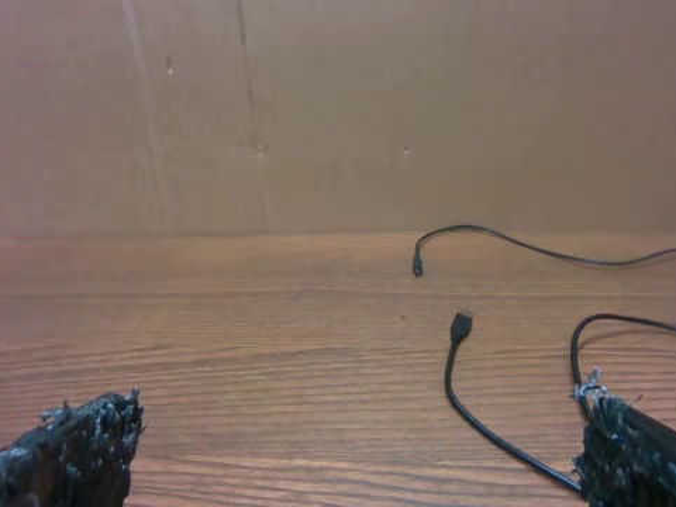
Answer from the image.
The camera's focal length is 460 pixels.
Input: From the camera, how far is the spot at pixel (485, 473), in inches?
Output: 11.1
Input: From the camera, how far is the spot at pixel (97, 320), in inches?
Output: 18.9
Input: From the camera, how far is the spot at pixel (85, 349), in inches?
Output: 17.1
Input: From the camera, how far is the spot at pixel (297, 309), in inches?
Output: 18.6
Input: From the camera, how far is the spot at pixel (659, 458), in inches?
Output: 2.7
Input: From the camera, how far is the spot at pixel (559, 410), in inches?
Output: 12.7
